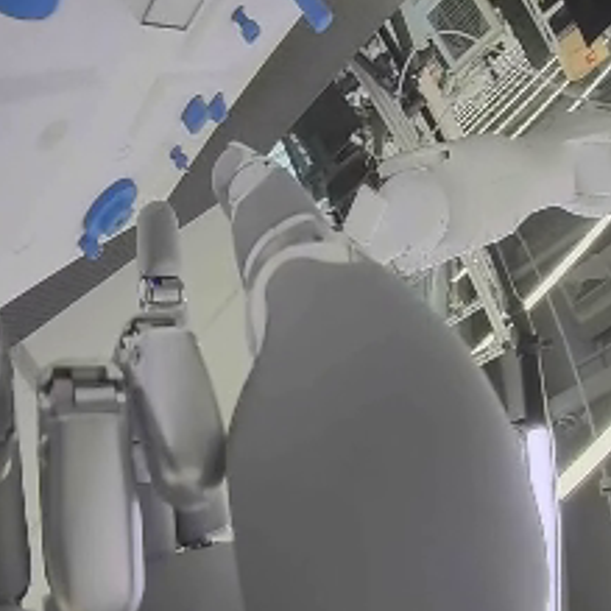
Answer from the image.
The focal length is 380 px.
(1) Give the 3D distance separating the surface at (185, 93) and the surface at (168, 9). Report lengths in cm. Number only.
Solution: 12.9
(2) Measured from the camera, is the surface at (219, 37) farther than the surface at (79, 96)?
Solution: Yes
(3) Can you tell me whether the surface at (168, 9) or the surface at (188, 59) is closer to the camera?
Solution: surface at (168, 9)
